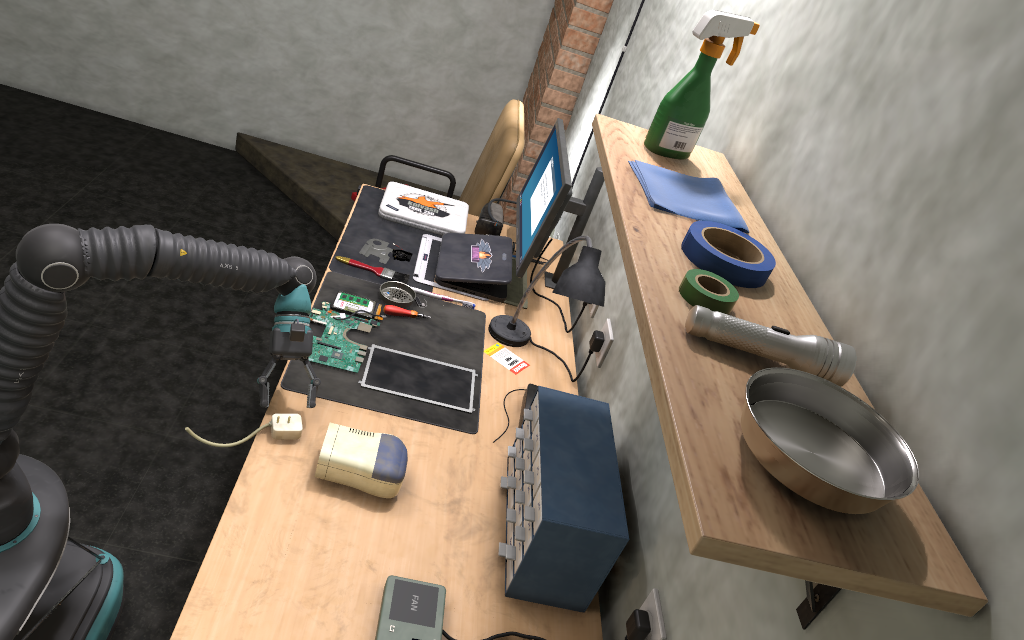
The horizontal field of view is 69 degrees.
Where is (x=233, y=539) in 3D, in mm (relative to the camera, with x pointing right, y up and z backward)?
(-432, -341, -1166)

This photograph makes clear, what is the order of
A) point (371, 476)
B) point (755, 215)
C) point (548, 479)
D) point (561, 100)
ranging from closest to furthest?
point (755, 215), point (548, 479), point (371, 476), point (561, 100)

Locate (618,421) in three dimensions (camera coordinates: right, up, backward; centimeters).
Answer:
(21.1, -20.1, -148.7)

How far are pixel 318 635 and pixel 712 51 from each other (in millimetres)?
1029

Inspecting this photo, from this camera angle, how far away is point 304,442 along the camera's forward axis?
1.37 m

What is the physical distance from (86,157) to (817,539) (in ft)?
11.69

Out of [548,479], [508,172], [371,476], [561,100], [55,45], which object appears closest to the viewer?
[548,479]

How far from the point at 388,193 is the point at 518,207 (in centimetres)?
38.2

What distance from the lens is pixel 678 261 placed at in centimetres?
89.2

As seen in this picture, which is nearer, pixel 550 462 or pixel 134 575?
pixel 550 462

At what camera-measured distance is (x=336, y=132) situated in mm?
3711

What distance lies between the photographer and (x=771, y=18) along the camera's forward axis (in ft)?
4.15

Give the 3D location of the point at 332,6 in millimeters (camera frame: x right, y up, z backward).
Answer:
(-808, 1412, -3382)

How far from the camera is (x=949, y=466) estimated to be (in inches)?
25.31

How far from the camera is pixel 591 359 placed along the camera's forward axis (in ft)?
5.86

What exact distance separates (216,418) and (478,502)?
1.29m

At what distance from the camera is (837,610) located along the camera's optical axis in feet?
2.40

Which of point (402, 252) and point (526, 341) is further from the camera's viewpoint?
point (402, 252)

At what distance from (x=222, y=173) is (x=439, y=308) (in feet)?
7.17

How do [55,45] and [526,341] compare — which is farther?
[55,45]

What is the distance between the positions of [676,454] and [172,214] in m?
3.04

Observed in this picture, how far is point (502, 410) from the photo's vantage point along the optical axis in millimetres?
1611

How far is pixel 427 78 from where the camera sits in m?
3.56
